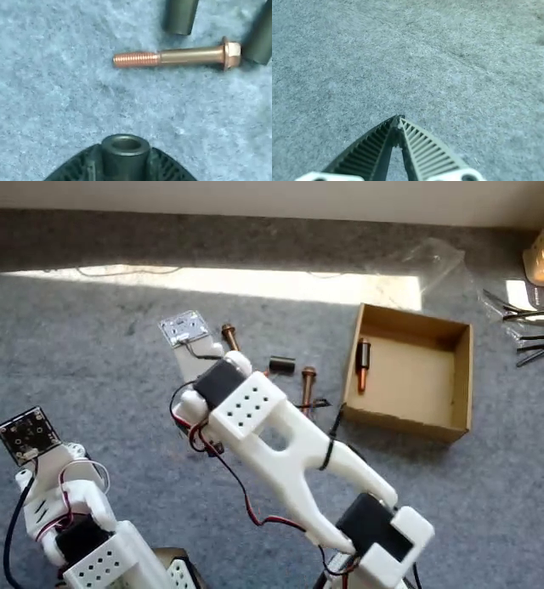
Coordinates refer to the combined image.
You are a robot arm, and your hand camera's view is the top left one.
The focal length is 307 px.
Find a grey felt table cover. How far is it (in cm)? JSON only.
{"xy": [3, 36], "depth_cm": 19.5}
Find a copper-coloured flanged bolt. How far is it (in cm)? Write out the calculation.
Location: (176, 56)
Endpoints: (127, 67), (240, 52)
Apparent span = √((240 − 127)² + (67 − 52)²) = 114 px
True span ≈ 6.7 cm
Depth = focal length × true span / apparent span = 307 × 6.7 / 114 = 18.0 cm
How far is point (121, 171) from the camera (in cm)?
11.4
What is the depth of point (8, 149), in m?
0.22
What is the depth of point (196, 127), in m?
0.20
